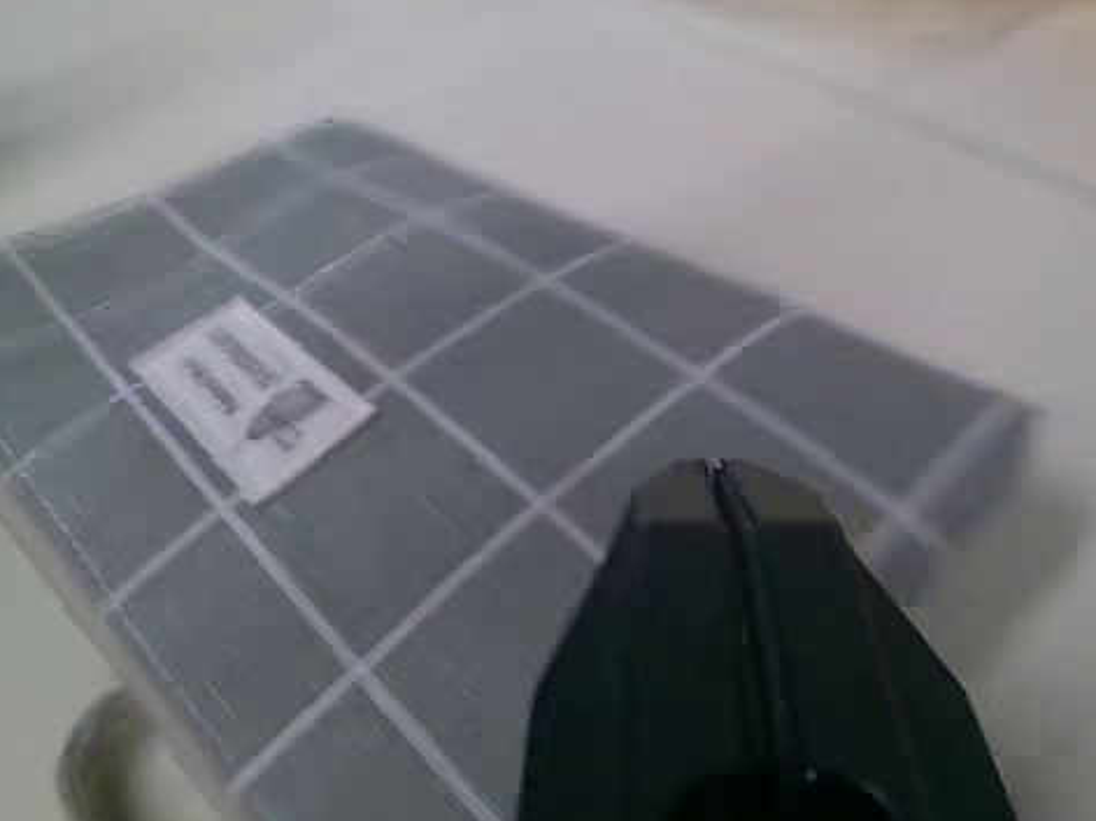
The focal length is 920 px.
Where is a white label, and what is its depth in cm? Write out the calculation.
Pixel: (266, 410)
Opposite edges: (196, 436), (301, 348)
Size in the image = √((301 - 196)² + (436 - 348)²) = 137 px
Physical size ≈ 2.6 cm
Distance from the camera = focal length × physical size / size in the image = 920 × 2.6 / 137 = 17.5 cm
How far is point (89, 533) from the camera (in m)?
0.153
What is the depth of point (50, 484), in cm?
16.2
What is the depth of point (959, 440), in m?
0.160
